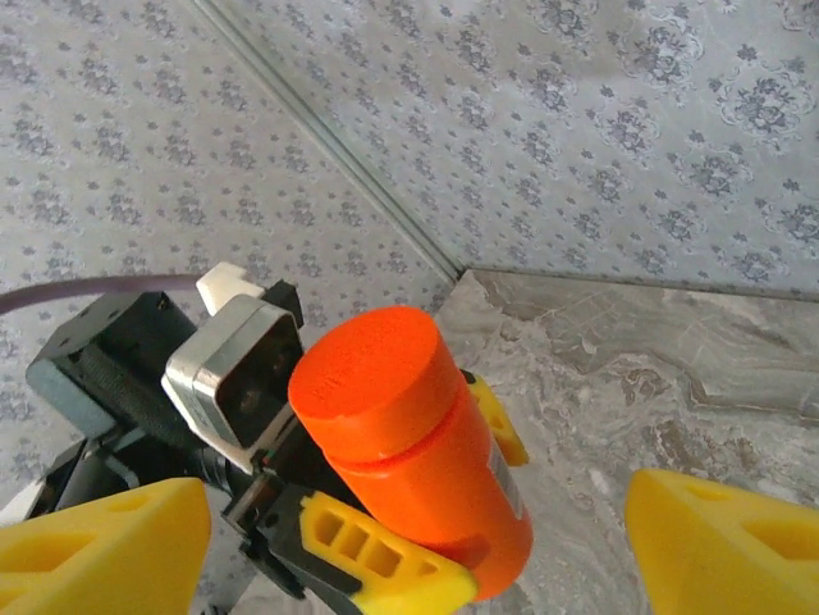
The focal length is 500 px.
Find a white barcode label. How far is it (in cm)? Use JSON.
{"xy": [499, 468], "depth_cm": 17.1}
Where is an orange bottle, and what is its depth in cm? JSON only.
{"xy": [379, 393], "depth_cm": 13.8}
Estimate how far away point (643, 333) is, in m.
0.600
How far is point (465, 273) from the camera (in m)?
0.944
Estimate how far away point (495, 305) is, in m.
0.824
